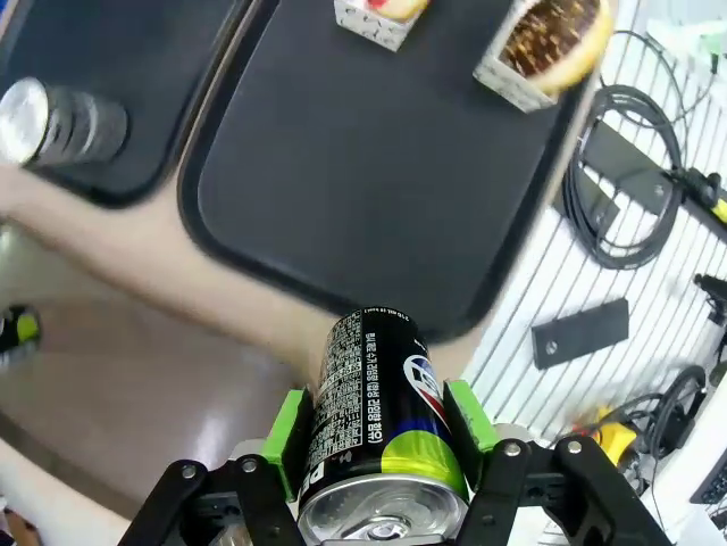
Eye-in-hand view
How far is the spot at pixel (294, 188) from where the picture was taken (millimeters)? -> 303 millimeters.
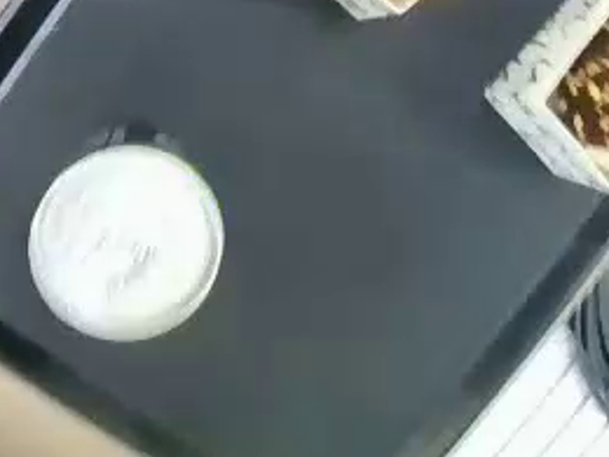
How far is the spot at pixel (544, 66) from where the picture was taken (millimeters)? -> 325 millimeters.
